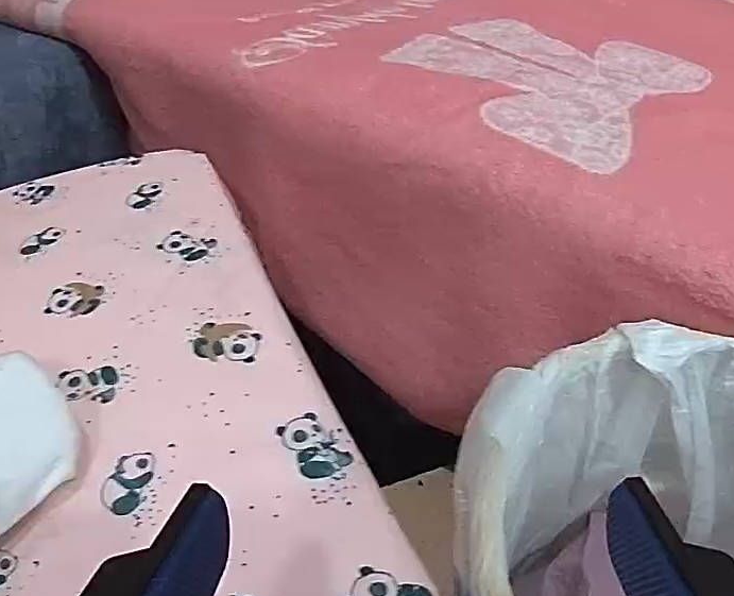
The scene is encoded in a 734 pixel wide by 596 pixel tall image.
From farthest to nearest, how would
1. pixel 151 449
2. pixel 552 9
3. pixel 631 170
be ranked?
1. pixel 552 9
2. pixel 631 170
3. pixel 151 449

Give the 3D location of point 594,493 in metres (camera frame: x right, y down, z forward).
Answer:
(0.140, 0.122, 0.377)

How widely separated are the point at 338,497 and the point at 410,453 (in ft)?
0.985

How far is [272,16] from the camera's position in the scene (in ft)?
1.833

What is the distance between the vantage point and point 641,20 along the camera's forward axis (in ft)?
2.040

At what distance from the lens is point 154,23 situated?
581 mm

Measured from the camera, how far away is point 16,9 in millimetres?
731

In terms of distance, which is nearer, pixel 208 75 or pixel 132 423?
pixel 132 423

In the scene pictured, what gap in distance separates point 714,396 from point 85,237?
389mm

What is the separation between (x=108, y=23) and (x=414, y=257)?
0.440 meters

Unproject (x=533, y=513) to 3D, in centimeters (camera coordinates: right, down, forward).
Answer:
(9.7, 12.6, 36.0)

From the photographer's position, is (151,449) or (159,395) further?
(159,395)

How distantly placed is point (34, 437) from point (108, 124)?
58.0 centimetres

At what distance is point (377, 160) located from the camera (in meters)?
0.435

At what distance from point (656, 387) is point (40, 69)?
70.0 cm

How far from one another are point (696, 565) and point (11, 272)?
393mm

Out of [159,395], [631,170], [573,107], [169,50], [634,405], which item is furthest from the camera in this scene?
[169,50]

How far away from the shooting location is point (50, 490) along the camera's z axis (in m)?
0.246

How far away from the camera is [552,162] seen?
0.387 meters

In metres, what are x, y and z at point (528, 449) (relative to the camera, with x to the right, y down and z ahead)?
(0.069, 0.066, 0.272)

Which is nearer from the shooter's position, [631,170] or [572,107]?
[631,170]

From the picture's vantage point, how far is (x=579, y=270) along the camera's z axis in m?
0.372

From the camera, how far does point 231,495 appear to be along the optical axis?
0.261 metres
